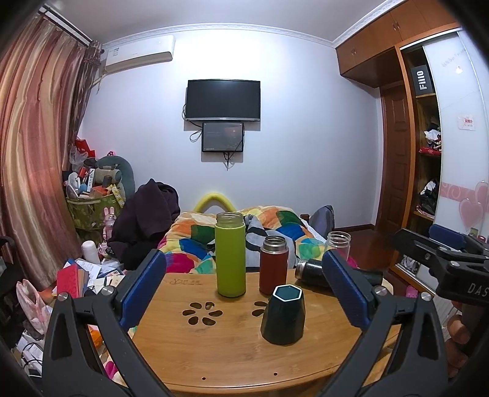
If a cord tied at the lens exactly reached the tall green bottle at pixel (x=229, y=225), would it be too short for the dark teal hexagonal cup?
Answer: no
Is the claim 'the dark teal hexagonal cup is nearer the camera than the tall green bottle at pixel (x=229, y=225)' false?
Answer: no
